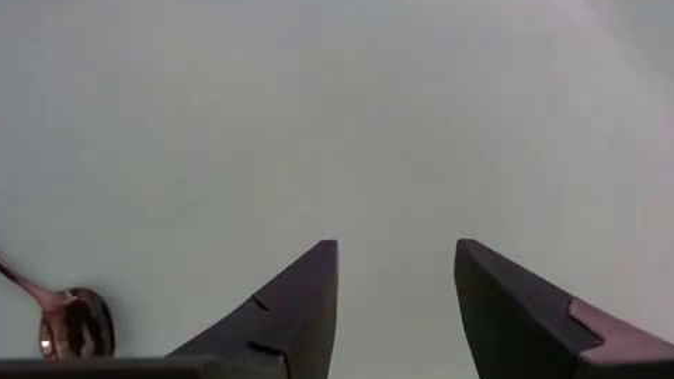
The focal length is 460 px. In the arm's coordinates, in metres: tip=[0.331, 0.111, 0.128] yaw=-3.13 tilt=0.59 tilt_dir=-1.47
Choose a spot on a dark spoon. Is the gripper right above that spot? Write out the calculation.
Dark spoon: pixel (58, 324)
Where the gripper would land: (401, 284)
Error right in the image ≈ -0.169 m
Error up in the image ≈ -0.021 m
Image right, in the arm's axes = (cos(yaw), sin(yaw)) = (cos(-3.13), sin(-3.13)) = (-1.000, -0.012)
Image up, in the arm's axes = (-sin(yaw), cos(yaw)) = (0.012, -1.000)
Move = error right × image right + error up × image up = -0.169 × (-1.000, -0.012) + (-0.021) × (0.012, -1.000) = (0.169, 0.023) m
Goal = tip + move = (0.331, 0.111) + (0.169, 0.023) = (0.500, 0.134) m
Distance to move = √(0.169² + 0.023²) = 0.171 m
Lined up (within 0.02 m)? 0.171 ≥ 0.02, so no
